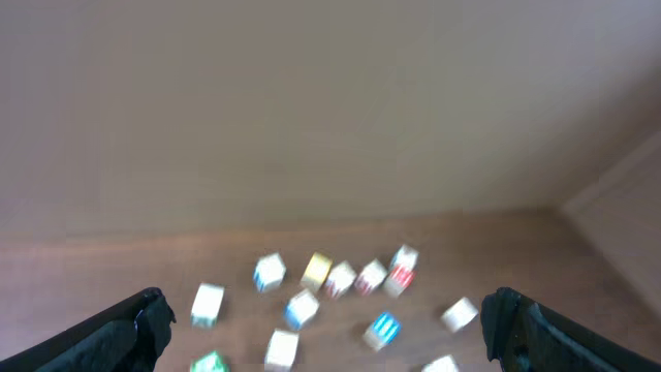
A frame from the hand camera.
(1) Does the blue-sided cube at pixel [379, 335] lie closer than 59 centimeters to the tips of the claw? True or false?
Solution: true
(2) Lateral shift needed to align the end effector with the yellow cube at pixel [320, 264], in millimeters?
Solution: left by 15 millimeters
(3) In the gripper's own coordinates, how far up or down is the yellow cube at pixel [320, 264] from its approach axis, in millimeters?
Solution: down by 235 millimeters
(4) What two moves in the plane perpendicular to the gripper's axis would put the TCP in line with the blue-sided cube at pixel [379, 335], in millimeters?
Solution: right by 64 millimeters, down by 295 millimeters
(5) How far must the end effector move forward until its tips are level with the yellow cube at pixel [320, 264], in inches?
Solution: 12.1 inches
